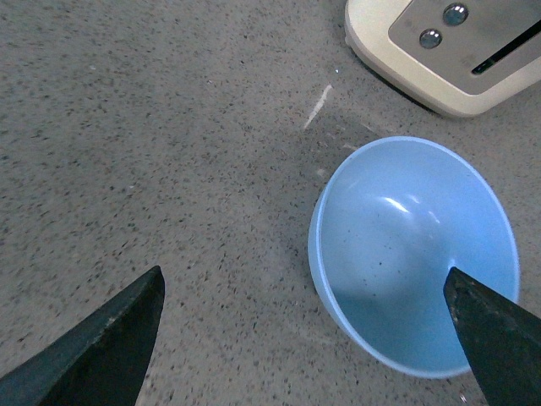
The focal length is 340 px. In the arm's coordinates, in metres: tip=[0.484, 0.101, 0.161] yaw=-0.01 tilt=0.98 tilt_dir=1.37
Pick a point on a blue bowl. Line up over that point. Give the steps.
Blue bowl: pixel (404, 213)
Where the gripper would land: (228, 319)
Error right in the picture: about 0.118 m
Error up in the picture: about 0.076 m
Picture right, in the arm's axes = (cos(yaw), sin(yaw)) = (cos(-0.01), sin(-0.01)) = (1.000, -0.010)
Picture up, in the arm's axes = (-sin(yaw), cos(yaw)) = (0.010, 1.000)
Move = error right * picture right + error up * picture up = 0.118 * (1.000, -0.010) + 0.076 * (0.010, 1.000) = (0.119, 0.075) m
Goal = tip + move = (0.484, 0.101) + (0.119, 0.075) = (0.603, 0.176) m
Length of the move = sqrt(0.119^2 + 0.075^2) = 0.141 m
Lined up before moving (within 0.02 m)? 0.141 >= 0.02, so no
